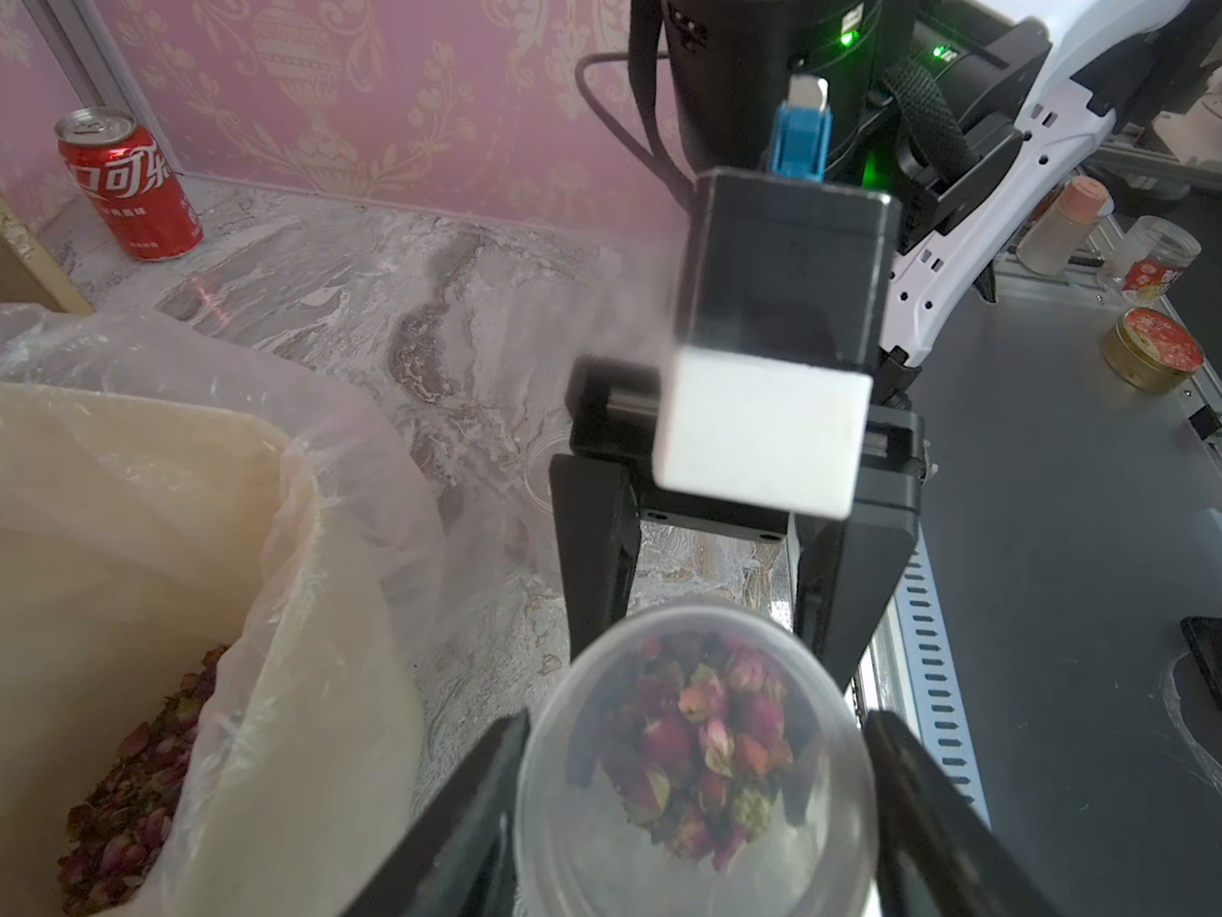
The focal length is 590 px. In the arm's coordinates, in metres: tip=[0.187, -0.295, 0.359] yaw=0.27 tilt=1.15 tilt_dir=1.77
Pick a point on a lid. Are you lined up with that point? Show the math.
Lid: pixel (697, 764)
Spot straight below the gripper: (699, 740)
Offset right in the picture: about -0.001 m
Offset up in the picture: about -0.004 m
Picture right, in the arm's axes = (cos(yaw), sin(yaw)) = (cos(0.27), sin(0.27)) = (0.964, 0.267)
Picture up, in the arm's axes = (-sin(yaw), cos(yaw)) = (-0.267, 0.964)
Move = offset right * picture right + offset up * picture up = -0.001 * (0.964, 0.267) + (-0.004) * (-0.267, 0.964) = (0.000, -0.004) m
Goal = tip + move = (0.187, -0.295) + (0.000, -0.004) = (0.187, -0.299) m
Length of the move = sqrt(0.000^2 + (-0.004)^2) = 0.004 m
Lined up (within 0.02 m)? 0.004 < 0.02, so yes
